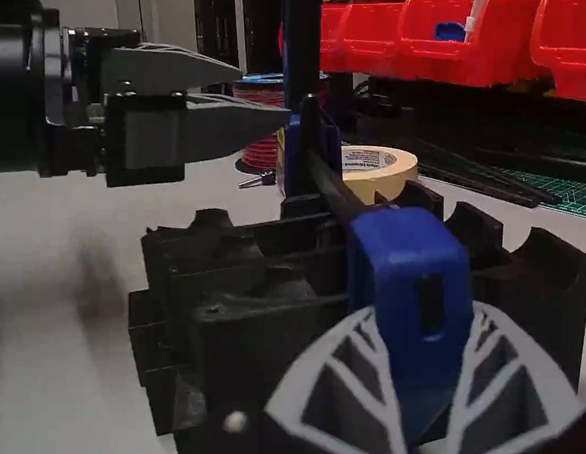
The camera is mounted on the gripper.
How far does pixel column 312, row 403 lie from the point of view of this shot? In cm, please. 8.9
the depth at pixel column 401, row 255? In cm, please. 11.3
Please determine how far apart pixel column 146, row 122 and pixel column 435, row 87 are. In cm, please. 56.7
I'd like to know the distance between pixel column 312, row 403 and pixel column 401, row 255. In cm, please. 3.9
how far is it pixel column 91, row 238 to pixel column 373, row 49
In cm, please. 29.7
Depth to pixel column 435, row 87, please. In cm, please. 70.7
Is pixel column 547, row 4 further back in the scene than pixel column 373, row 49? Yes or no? No.
